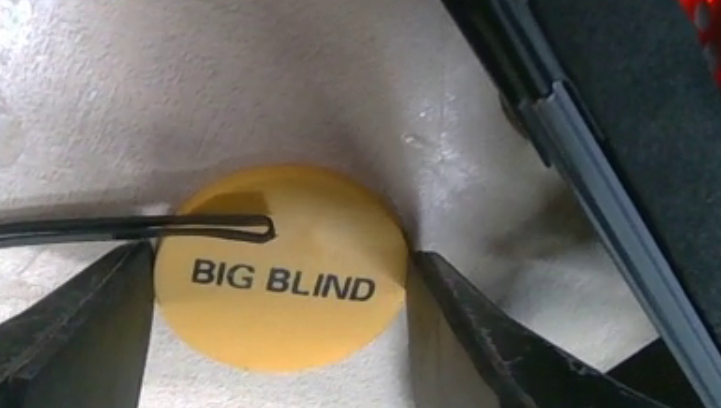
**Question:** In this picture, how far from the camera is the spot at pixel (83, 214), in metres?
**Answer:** approx. 0.143m

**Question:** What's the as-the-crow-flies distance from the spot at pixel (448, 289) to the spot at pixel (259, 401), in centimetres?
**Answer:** approx. 7.4cm

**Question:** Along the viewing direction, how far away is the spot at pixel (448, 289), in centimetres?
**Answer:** approx. 11.9cm

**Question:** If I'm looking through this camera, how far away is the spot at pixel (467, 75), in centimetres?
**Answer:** approx. 13.6cm

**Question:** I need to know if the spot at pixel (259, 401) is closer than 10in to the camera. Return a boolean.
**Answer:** true

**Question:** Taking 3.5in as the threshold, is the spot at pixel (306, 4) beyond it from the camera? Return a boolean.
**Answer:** true

